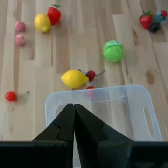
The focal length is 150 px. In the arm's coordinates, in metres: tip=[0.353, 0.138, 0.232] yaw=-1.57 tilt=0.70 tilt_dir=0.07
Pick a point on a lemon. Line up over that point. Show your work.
Lemon: at (74, 79)
Spot straight below the gripper: (74, 131)
Error right in the image ≈ 0.002 m
Error up in the image ≈ 0.108 m
Image right, in the arm's axes = (cos(yaw), sin(yaw)) = (cos(-1.57), sin(-1.57)) = (0.001, -1.000)
Image up, in the arm's axes = (-sin(yaw), cos(yaw)) = (1.000, 0.001)
Move = error right * image right + error up * image up = 0.002 * (0.001, -1.000) + 0.108 * (1.000, 0.001) = (0.108, -0.002) m
Target = tip + move = (0.353, 0.138) + (0.108, -0.002) = (0.461, 0.136) m
Distance to move = sqrt(0.108^2 + (-0.002)^2) = 0.108 m
Lined up before moving (within 0.02 m)? 0.108 >= 0.02, so no
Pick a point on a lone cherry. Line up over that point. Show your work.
Lone cherry: at (10, 96)
Spot straight below the gripper: (74, 131)
Error right in the image ≈ -0.145 m
Error up in the image ≈ 0.075 m
Image right, in the arm's axes = (cos(yaw), sin(yaw)) = (cos(-1.57), sin(-1.57)) = (0.001, -1.000)
Image up, in the arm's axes = (-sin(yaw), cos(yaw)) = (1.000, 0.001)
Move = error right * image right + error up * image up = -0.145 * (0.001, -1.000) + 0.075 * (1.000, 0.001) = (0.075, 0.145) m
Target = tip + move = (0.353, 0.138) + (0.075, 0.145) = (0.428, 0.283) m
Distance to move = sqrt(0.075^2 + 0.145^2) = 0.163 m
Lined up before moving (within 0.02 m)? 0.163 >= 0.02, so no
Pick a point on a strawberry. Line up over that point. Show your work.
Strawberry: at (53, 14)
Spot straight below the gripper: (74, 131)
Error right in the image ≈ -0.049 m
Error up in the image ≈ 0.296 m
Image right, in the arm's axes = (cos(yaw), sin(yaw)) = (cos(-1.57), sin(-1.57)) = (0.001, -1.000)
Image up, in the arm's axes = (-sin(yaw), cos(yaw)) = (1.000, 0.001)
Move = error right * image right + error up * image up = -0.049 * (0.001, -1.000) + 0.296 * (1.000, 0.001) = (0.296, 0.049) m
Target = tip + move = (0.353, 0.138) + (0.296, 0.049) = (0.649, 0.187) m
Distance to move = sqrt(0.296^2 + 0.049^2) = 0.300 m
Lined up before moving (within 0.02 m)? 0.300 >= 0.02, so no
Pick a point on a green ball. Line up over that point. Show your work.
Green ball: at (113, 50)
Spot straight below the gripper: (74, 131)
Error right in the image ≈ 0.095 m
Error up in the image ≈ 0.179 m
Image right, in the arm's axes = (cos(yaw), sin(yaw)) = (cos(-1.57), sin(-1.57)) = (0.001, -1.000)
Image up, in the arm's axes = (-sin(yaw), cos(yaw)) = (1.000, 0.001)
Move = error right * image right + error up * image up = 0.095 * (0.001, -1.000) + 0.179 * (1.000, 0.001) = (0.179, -0.095) m
Target = tip + move = (0.353, 0.138) + (0.179, -0.095) = (0.532, 0.043) m
Distance to move = sqrt(0.179^2 + (-0.095)^2) = 0.203 m
Lined up before moving (within 0.02 m)? 0.203 >= 0.02, so no
